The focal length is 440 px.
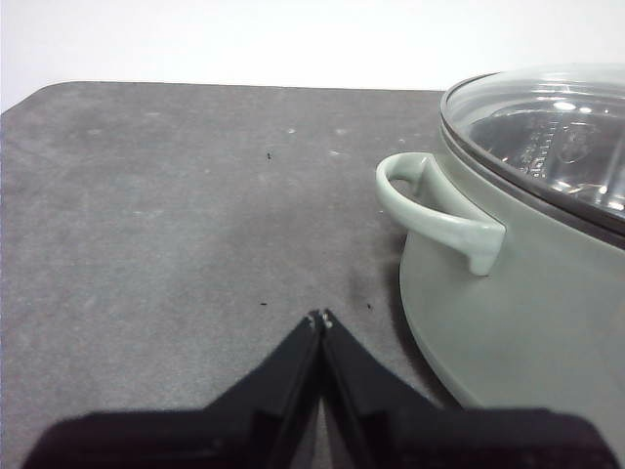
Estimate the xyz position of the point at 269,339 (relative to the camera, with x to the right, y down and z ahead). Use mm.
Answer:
(-32, 66, 279)

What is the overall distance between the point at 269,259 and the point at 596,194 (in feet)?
0.791

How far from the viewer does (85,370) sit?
0.253 m

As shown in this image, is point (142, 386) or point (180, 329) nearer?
point (142, 386)

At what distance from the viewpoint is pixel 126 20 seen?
0.661 meters

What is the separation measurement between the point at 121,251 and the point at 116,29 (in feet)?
1.578

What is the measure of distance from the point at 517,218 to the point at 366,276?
0.172 metres

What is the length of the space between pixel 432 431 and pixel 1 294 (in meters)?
0.334

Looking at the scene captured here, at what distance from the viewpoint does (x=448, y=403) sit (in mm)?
248

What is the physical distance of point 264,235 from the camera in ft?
1.221

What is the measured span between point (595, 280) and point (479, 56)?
26.19 inches

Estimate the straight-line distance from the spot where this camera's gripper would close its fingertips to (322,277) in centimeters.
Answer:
20.0

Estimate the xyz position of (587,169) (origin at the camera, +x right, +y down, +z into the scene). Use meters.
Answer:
(0.188, -0.046, 0.313)

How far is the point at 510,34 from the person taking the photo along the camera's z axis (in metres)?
0.705

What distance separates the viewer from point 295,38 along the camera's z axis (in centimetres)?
69.2

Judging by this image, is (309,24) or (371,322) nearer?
(371,322)

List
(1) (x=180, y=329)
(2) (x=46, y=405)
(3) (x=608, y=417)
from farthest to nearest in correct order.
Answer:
(1) (x=180, y=329), (2) (x=46, y=405), (3) (x=608, y=417)

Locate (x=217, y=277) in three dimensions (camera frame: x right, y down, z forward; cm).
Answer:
(-7.5, 3.1, 32.5)

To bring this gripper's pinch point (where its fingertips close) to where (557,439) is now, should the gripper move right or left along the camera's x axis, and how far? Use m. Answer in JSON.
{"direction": "right", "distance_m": 0.028}

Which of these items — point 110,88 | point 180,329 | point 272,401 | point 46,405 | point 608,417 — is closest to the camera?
point 272,401

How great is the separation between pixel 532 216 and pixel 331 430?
0.367 feet

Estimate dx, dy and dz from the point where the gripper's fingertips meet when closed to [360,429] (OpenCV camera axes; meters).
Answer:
(0.007, 0.005, -0.061)

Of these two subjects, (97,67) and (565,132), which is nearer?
(565,132)

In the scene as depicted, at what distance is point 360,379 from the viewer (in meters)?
0.089

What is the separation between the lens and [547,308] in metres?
0.172

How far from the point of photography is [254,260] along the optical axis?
0.344 meters

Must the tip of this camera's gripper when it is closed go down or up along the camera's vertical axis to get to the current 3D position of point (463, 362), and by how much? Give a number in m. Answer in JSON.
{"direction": "down", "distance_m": 0.036}
